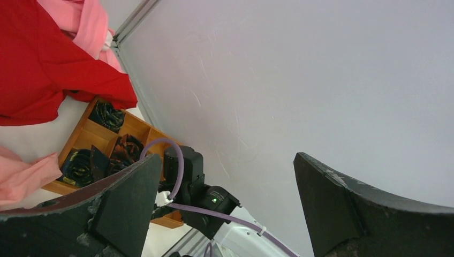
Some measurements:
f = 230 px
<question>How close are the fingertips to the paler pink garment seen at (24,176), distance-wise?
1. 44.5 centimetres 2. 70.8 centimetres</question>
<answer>1.</answer>
